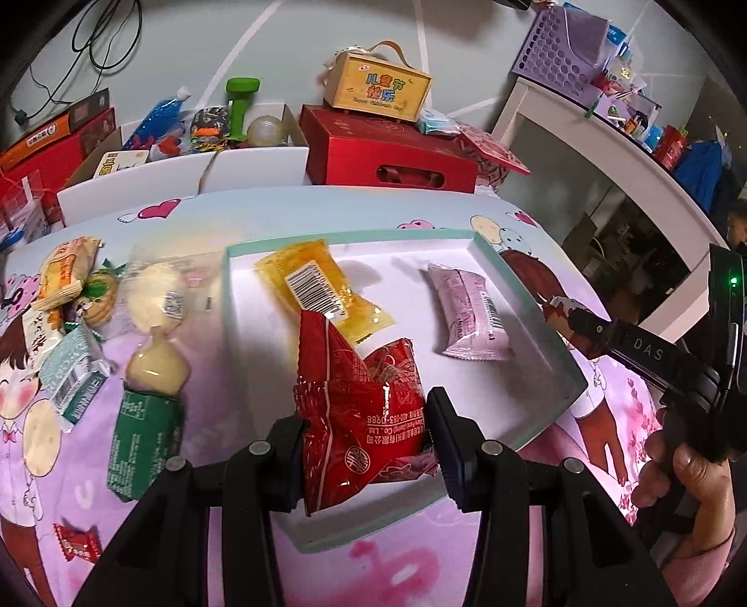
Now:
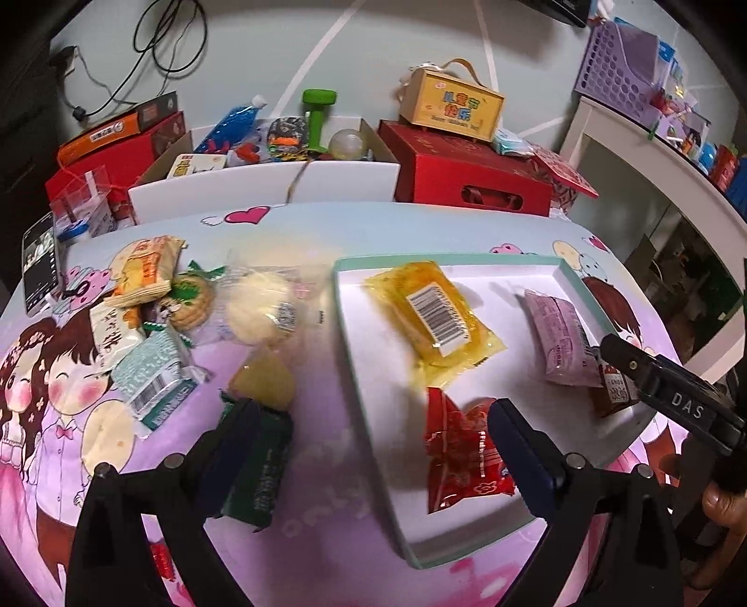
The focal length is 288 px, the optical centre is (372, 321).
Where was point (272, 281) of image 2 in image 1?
[163, 272]
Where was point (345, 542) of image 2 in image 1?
hidden
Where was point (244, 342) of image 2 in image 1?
[143, 332]
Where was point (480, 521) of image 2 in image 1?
[377, 504]
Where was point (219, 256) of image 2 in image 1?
[130, 252]
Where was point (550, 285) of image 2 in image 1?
[463, 258]
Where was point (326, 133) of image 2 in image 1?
[247, 121]
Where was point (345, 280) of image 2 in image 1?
[237, 266]
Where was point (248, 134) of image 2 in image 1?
[172, 127]
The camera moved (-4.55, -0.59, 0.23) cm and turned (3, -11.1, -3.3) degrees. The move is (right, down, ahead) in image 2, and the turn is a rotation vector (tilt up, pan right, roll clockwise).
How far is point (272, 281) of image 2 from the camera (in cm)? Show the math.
In image 1: (163, 272)
Lens distortion: too large to triangulate
Depth by eye ≈ 19.5 cm
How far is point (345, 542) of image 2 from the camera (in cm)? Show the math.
In image 1: hidden, so can't triangulate
Depth by eye ≈ 13.3 cm
